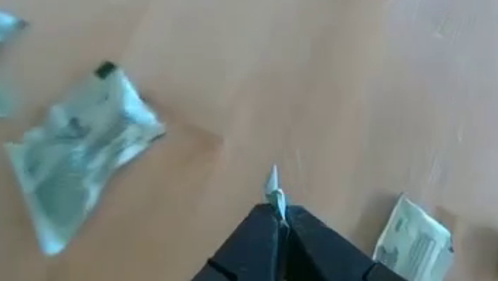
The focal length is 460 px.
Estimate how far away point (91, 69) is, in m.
0.152
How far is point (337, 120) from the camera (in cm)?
17.5
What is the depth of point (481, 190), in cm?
18.8
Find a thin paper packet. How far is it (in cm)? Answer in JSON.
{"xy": [100, 127], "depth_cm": 14.2}
